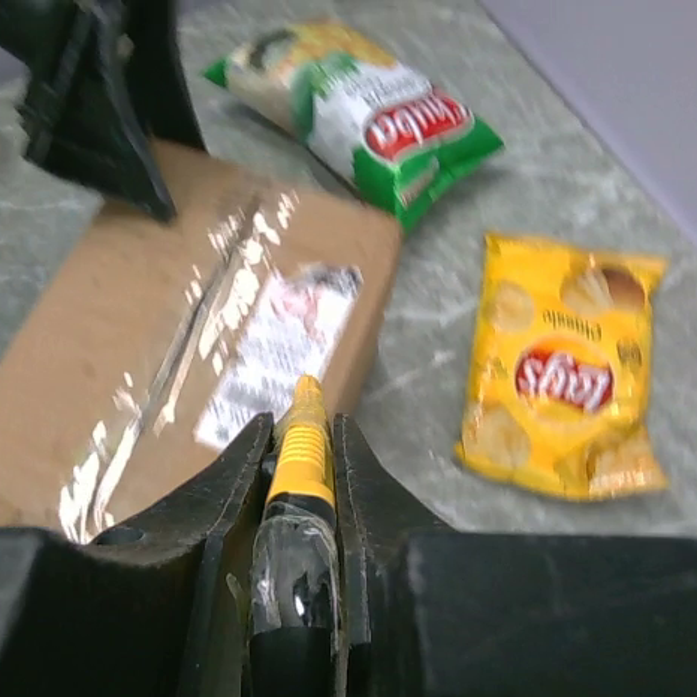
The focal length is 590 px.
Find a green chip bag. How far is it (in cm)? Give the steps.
Position in the image: (370, 115)
Endpoints: (263, 35), (454, 183)
Apparent span = sqrt((454 - 263)^2 + (183 - 35)^2) = 242 px
Physical span ≈ 23.2 cm
Depth = focal length * physical span / apparent span = 590 * 23.2 / 242 = 56.6 cm
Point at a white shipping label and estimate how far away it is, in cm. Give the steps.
Position in the image: (298, 322)
Endpoints: (240, 338), (321, 376)
Apparent span = sqrt((321 - 240)^2 + (376 - 338)^2) = 89 px
Physical span ≈ 5.1 cm
Depth = focal length * physical span / apparent span = 590 * 5.1 / 89 = 33.8 cm
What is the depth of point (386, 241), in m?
0.364
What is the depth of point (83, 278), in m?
0.348
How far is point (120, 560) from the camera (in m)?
0.042
